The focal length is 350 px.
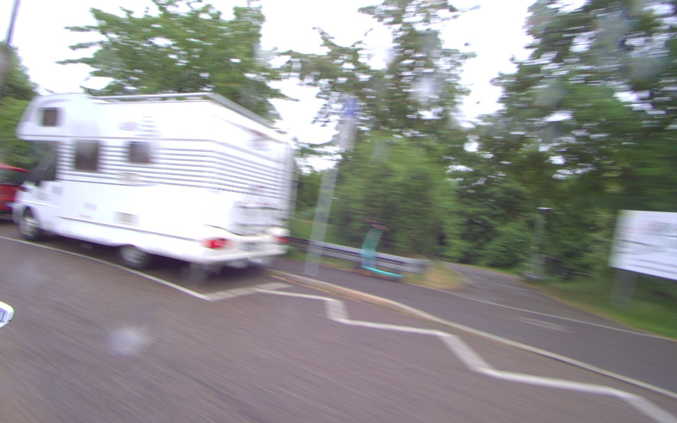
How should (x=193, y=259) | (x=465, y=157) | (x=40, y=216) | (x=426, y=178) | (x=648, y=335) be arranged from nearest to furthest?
(x=193, y=259)
(x=648, y=335)
(x=40, y=216)
(x=426, y=178)
(x=465, y=157)

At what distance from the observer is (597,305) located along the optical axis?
28.0 ft

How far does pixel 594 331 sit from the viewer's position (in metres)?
5.77

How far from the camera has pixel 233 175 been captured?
5818mm

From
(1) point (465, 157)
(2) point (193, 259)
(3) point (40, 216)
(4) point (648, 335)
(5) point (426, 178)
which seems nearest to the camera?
(2) point (193, 259)

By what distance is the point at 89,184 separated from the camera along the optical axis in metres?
6.37

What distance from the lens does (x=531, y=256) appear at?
22033 mm

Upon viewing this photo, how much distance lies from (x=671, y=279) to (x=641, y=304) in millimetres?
951

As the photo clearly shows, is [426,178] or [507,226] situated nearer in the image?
[426,178]

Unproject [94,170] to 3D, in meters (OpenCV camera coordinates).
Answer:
(-5.03, -1.01, 7.13)

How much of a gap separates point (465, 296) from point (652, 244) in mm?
3891

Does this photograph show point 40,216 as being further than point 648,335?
Yes

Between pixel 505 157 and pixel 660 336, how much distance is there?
20.5 ft

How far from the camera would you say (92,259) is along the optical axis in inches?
256

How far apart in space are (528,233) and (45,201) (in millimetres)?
23608

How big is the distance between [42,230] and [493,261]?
2267cm

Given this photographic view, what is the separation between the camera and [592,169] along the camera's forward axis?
34.9 ft

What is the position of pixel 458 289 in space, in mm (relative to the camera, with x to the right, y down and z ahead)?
(2976, 1640, 8706)

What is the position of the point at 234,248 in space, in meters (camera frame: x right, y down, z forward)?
(-1.78, 0.44, 5.84)

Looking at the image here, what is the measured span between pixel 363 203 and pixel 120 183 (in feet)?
17.9

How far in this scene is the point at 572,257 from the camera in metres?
25.5

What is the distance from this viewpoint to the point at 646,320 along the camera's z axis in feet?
22.1

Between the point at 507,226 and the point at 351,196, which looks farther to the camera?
the point at 507,226
